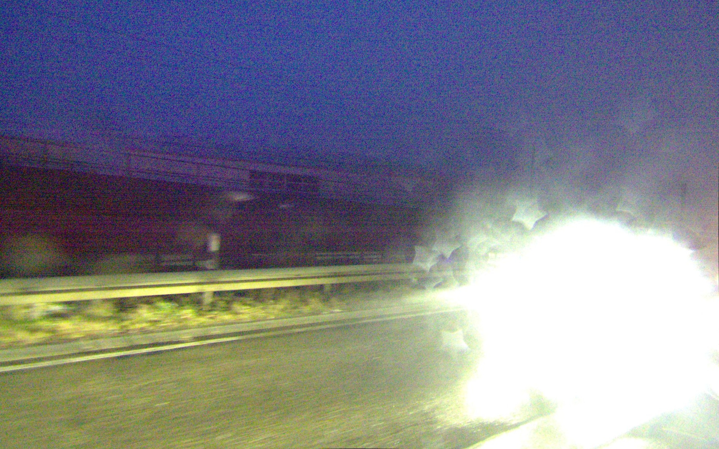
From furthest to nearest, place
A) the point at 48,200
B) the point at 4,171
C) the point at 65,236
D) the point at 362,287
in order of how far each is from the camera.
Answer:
the point at 65,236
the point at 48,200
the point at 4,171
the point at 362,287

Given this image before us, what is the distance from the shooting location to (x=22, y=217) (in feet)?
60.4

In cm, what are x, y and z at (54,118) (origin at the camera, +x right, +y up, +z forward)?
(-1560, 533, 1868)

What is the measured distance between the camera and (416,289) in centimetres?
729

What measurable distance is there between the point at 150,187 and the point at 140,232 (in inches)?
307

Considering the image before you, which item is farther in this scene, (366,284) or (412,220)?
(412,220)

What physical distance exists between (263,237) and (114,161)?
902cm

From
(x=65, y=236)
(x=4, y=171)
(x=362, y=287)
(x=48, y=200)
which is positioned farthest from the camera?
(x=65, y=236)

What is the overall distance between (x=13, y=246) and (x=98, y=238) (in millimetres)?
3479

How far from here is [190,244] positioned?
72.1 feet

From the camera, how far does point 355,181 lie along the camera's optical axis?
26.8 metres

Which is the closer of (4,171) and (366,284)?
(366,284)

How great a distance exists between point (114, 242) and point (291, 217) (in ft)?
33.0

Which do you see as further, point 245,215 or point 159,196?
point 245,215

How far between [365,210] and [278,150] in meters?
8.69

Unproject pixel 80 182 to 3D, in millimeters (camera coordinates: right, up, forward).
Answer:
(-10265, 1574, 13424)

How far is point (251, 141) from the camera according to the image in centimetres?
2332

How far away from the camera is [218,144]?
22.3 m

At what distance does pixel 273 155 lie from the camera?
2411cm

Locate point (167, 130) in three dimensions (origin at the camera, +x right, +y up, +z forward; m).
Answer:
(-11.11, 5.29, 21.07)

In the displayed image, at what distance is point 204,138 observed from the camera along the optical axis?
71.9 ft

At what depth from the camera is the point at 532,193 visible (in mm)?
34787

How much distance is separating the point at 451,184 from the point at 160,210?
869 inches
